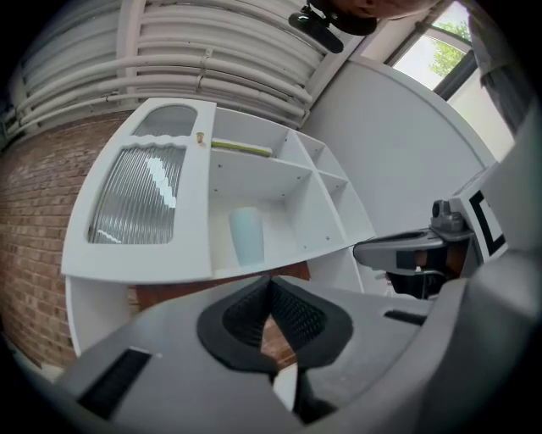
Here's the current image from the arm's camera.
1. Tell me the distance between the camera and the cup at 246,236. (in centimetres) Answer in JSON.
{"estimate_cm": 26.1}
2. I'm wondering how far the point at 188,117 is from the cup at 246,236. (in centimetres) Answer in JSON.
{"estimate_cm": 43.2}
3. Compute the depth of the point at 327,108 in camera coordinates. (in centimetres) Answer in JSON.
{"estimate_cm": 102.5}
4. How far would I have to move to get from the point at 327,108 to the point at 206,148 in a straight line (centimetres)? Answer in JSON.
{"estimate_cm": 140.2}
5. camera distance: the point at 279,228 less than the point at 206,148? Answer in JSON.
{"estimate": false}
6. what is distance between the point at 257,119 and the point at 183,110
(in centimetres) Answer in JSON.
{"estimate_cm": 32.9}
